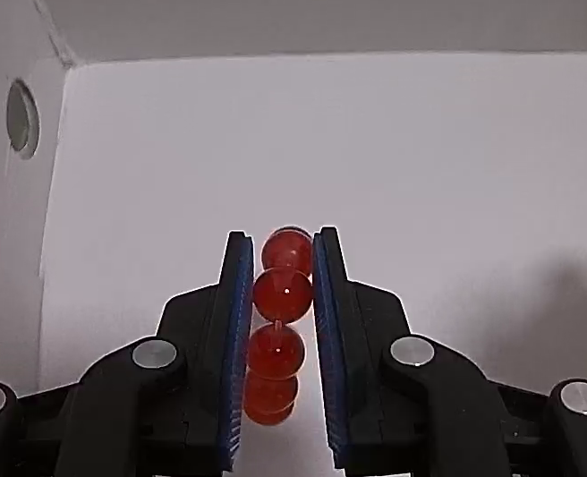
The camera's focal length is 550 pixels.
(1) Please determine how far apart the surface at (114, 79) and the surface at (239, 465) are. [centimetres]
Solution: 19.1 cm
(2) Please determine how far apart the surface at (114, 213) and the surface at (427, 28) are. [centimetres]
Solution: 17.8 cm
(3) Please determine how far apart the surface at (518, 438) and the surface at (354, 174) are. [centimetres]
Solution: 19.0 cm
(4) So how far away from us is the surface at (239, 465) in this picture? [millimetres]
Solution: 207 mm
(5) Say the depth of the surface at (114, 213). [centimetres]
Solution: 23.8 cm
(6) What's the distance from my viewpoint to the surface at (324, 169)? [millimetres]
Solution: 251 mm
